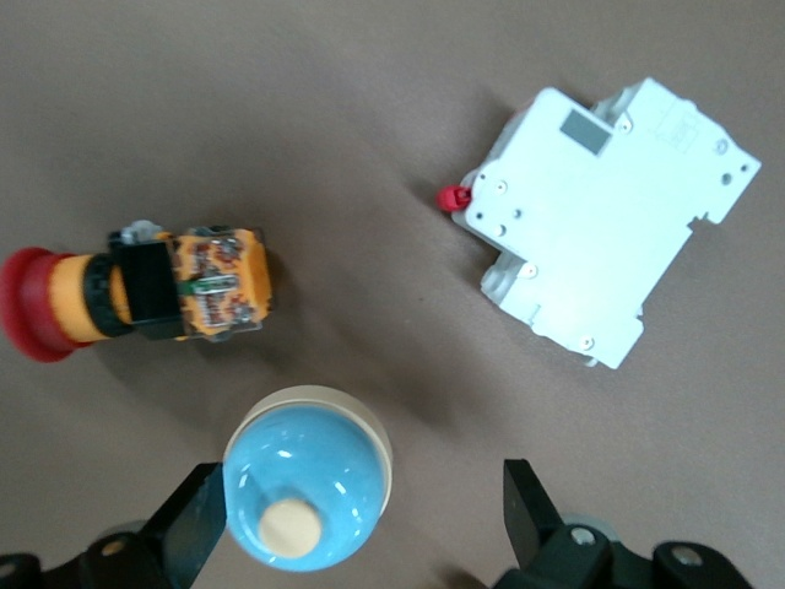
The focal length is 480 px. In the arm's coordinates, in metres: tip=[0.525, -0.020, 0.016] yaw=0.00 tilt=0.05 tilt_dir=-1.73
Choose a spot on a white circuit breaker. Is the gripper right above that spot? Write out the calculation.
White circuit breaker: at (586, 199)
Where the gripper would land: (364, 469)
Gap right in the image ≈ 0.067 m
Gap up in the image ≈ 0.090 m
Image right, in the arm's axes = (cos(yaw), sin(yaw)) = (cos(0.00), sin(0.00)) = (1.000, 0.000)
Image up, in the arm's axes = (-sin(yaw), cos(yaw)) = (0.000, 1.000)
Move = gap right × image right + gap up × image up = 0.067 × (1.000, 0.000) + 0.090 × (0.000, 1.000) = (0.067, 0.090) m
Target = tip + move = (0.525, -0.020) + (0.067, 0.090) = (0.592, 0.070) m
Distance to move = √(0.067² + 0.090²) = 0.112 m
Lined up (within 0.02 m)? 0.112 ≥ 0.02, so no
